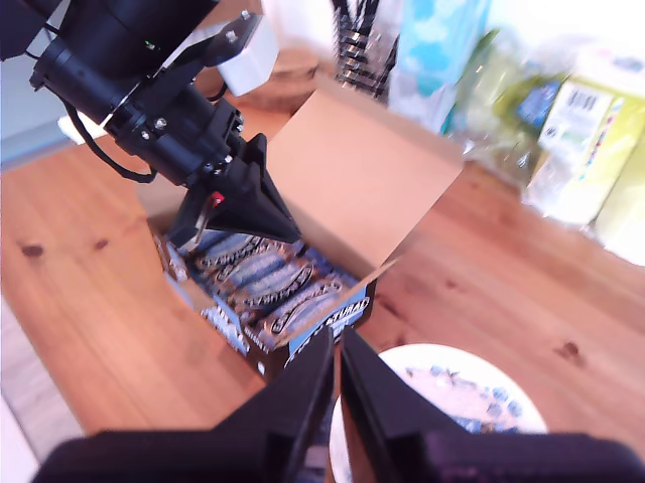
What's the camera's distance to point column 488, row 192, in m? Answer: 0.709 m
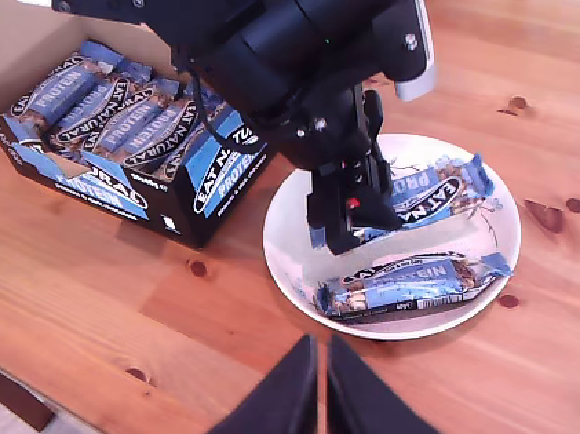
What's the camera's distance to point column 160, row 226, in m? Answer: 0.533 m
